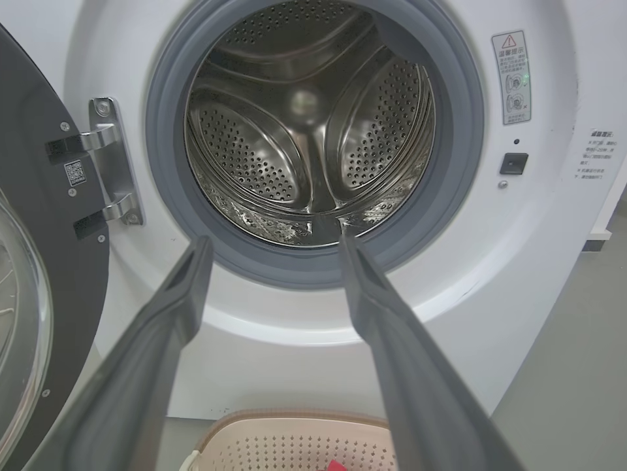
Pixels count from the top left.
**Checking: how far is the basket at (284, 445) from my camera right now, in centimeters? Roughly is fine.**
47cm.

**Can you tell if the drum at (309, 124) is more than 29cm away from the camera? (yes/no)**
Yes.

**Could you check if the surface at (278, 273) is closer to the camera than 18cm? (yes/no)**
No.

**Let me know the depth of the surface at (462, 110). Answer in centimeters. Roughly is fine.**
31cm.

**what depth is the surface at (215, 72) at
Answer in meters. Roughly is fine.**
0.63m.

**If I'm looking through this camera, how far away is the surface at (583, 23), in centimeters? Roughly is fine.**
26cm.

